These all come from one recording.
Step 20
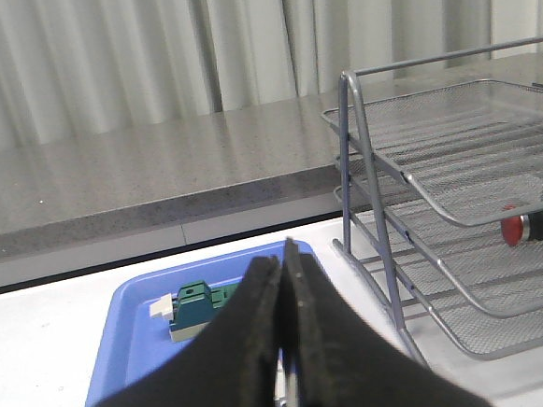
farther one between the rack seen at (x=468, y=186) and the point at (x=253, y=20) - the point at (x=253, y=20)
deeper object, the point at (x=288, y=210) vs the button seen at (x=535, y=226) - the point at (x=288, y=210)
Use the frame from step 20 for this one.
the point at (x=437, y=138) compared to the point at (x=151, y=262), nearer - the point at (x=437, y=138)
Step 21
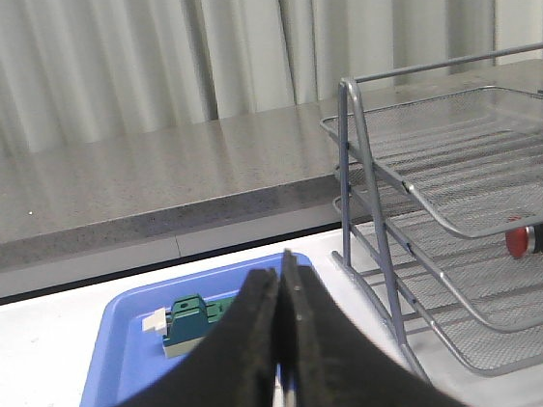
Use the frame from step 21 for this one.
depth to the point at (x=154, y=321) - 530 mm
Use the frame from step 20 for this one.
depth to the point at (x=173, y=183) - 765 mm
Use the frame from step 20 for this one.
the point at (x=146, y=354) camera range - 525 mm
